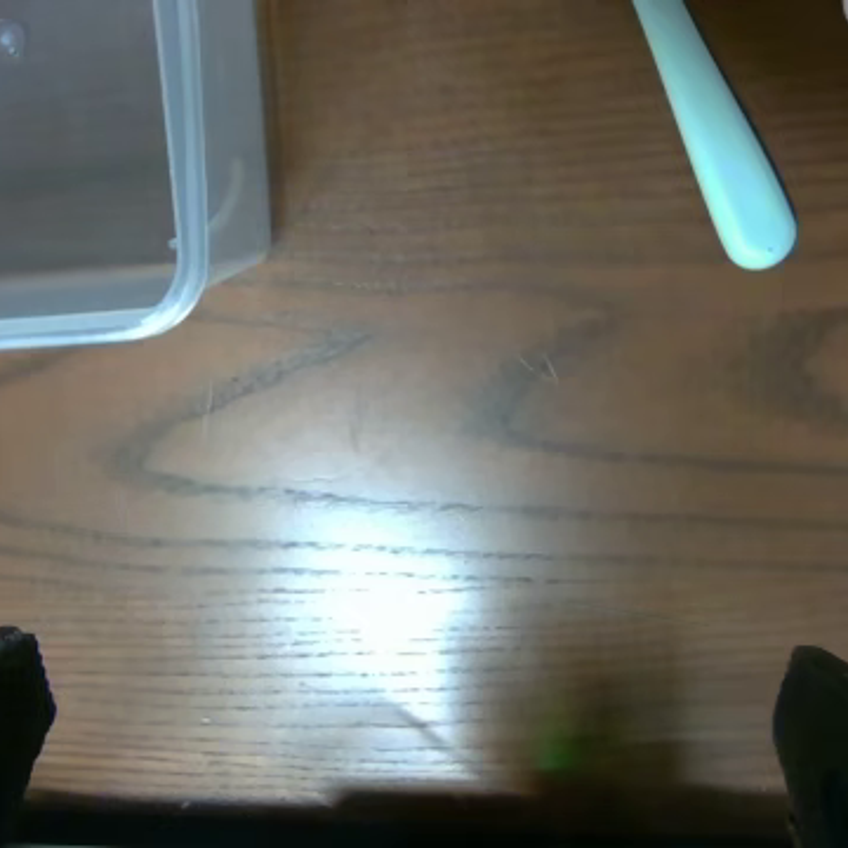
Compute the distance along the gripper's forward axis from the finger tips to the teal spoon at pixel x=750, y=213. 6.7 inches.
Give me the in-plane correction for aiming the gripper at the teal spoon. Right: 4.2 inches; up: 1.3 inches.
